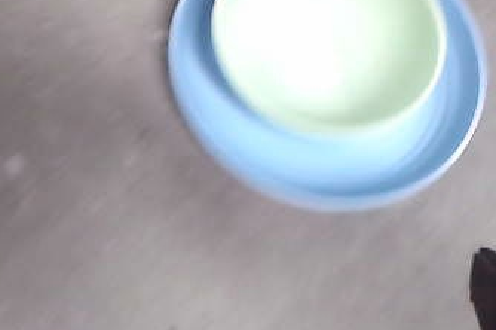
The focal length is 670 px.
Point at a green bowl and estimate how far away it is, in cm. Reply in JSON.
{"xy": [327, 27], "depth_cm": 45.8}
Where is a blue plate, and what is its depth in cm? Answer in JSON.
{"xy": [308, 171], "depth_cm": 41.5}
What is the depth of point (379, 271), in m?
0.404
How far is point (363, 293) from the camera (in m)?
0.398
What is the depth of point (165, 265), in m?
0.393
